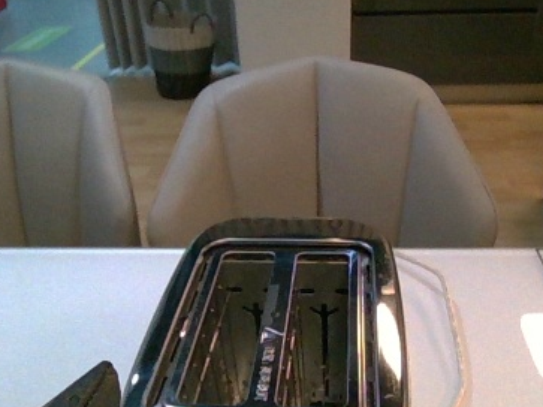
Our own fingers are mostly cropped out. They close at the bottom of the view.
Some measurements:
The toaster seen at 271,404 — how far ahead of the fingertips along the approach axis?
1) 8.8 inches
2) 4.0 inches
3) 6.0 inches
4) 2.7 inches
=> 3
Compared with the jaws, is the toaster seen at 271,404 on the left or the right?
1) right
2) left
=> 2
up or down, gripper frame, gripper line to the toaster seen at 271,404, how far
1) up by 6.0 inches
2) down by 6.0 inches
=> 2
